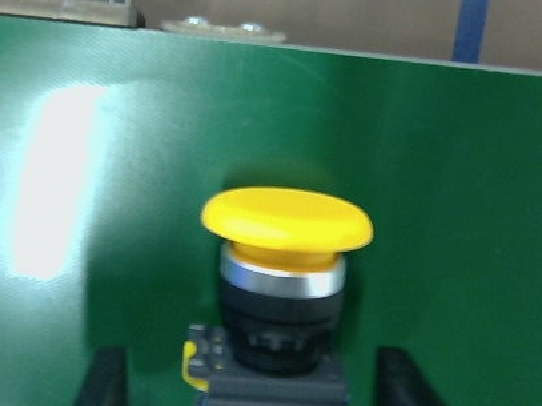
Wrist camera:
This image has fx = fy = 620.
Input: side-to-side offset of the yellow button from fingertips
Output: right: 0.2in
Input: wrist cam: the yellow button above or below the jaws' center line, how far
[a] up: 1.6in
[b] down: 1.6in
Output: a
